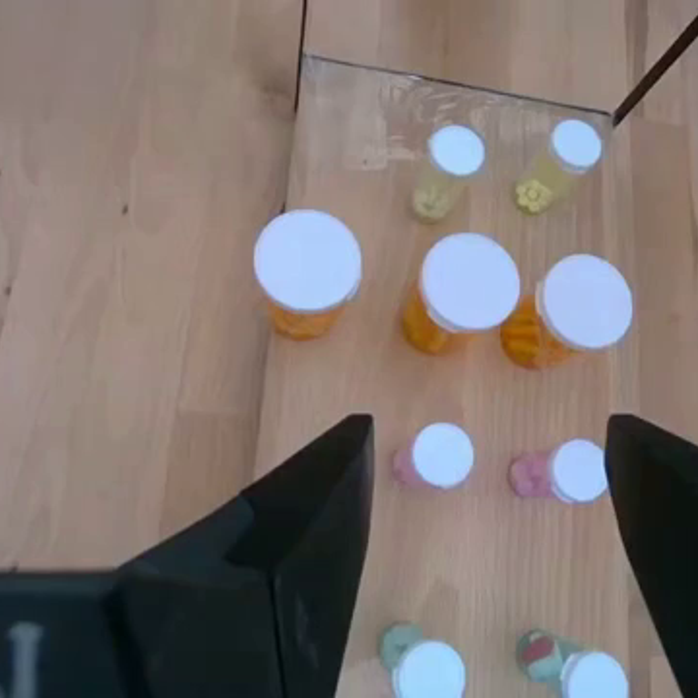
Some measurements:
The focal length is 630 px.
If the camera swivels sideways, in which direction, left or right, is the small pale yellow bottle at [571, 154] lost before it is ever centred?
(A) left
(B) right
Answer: (A) left
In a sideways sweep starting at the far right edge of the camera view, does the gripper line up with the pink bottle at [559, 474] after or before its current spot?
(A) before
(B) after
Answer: (A) before
